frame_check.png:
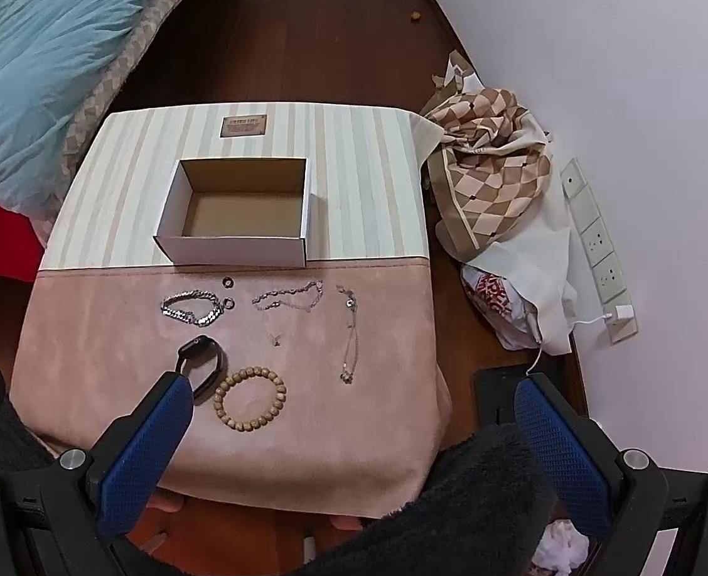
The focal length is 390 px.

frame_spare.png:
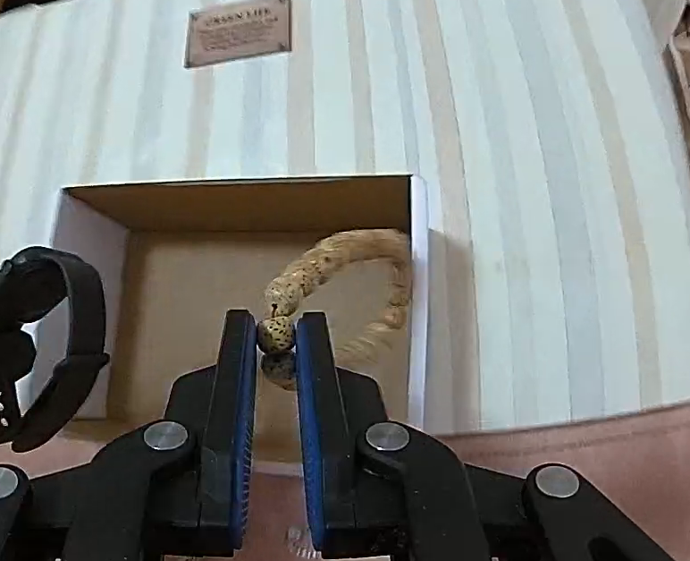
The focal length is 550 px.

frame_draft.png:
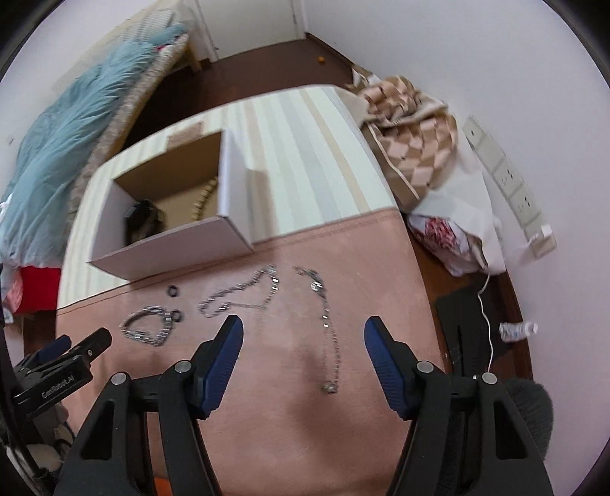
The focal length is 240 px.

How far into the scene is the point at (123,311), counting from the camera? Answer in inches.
around 8.9 inches
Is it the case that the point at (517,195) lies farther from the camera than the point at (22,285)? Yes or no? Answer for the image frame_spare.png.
yes
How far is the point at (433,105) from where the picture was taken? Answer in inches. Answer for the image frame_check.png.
around 39.7 inches
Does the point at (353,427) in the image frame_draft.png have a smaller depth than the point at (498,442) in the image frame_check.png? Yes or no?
yes
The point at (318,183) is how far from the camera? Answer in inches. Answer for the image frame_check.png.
around 21.2 inches
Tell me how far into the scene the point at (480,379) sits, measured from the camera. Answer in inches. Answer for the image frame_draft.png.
around 2.2 inches
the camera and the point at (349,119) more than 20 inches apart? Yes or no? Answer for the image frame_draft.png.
no
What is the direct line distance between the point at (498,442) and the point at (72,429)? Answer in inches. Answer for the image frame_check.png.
around 20.1 inches
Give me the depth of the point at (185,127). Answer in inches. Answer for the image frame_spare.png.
around 12.8 inches
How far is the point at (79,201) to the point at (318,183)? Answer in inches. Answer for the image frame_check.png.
around 15.5 inches
